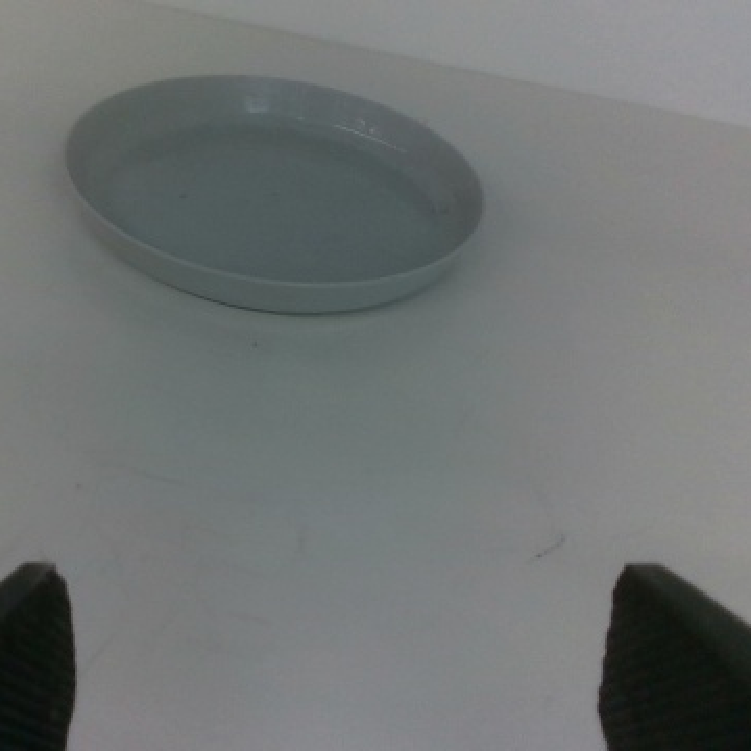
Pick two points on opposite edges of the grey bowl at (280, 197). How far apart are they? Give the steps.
True size ≈ 17.9 cm
Edge pixels: (66, 160), (474, 228)
Apparent size = √((474 − 66)² + (228 − 160)²) = 414 px
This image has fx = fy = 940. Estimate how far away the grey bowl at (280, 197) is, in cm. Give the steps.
Depth = focal length × true size / apparent size = 940 × 17.9 / 414 = 40.6 cm
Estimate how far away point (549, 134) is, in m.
0.534
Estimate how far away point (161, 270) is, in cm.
36.2
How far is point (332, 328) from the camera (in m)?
0.364
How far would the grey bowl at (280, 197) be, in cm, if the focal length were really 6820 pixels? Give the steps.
Depth = focal length × true size / apparent size = 6820 × 17.9 / 414 = 294.9 cm
